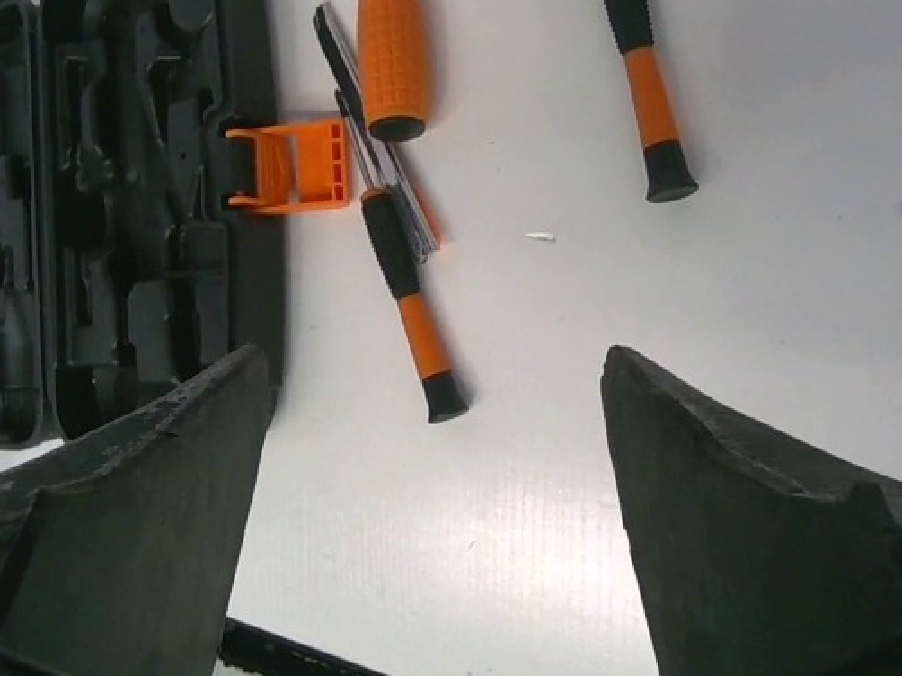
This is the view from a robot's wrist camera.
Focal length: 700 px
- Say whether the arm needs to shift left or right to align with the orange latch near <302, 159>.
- The orange latch near <302, 159>? left.
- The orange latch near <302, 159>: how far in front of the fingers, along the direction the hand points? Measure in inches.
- About 5.8in.
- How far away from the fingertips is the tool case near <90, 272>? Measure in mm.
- About 262mm from the tool case near <90, 272>.
